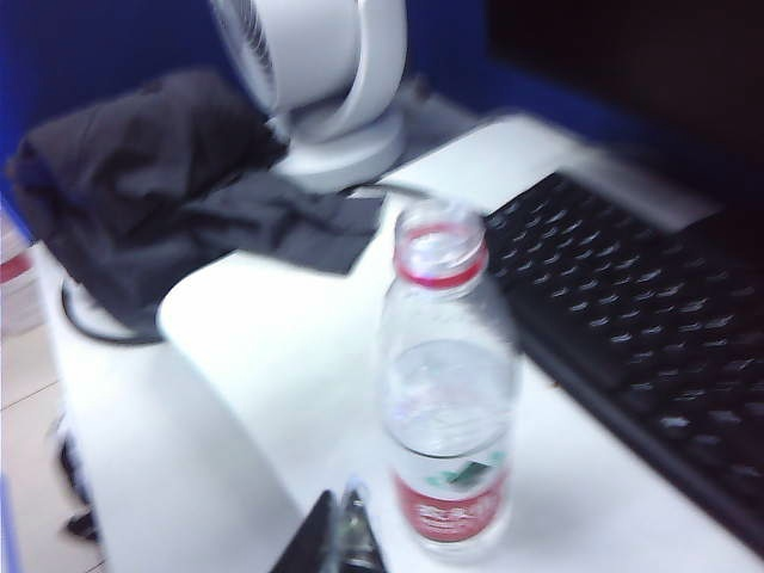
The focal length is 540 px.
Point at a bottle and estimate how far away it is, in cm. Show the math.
Position in the image: (449, 387)
Edges: (381, 380), (517, 380)
Span in pixels = 517 - 381 = 136 px
Physical span ≈ 5.6 cm
Depth = focal length * physical span / span in pixels = 540 * 5.6 / 136 = 22.2 cm
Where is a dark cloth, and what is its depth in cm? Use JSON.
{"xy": [141, 185], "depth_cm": 50.6}
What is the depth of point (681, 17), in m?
0.308
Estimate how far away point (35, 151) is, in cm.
46.8
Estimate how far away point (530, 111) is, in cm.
66.2
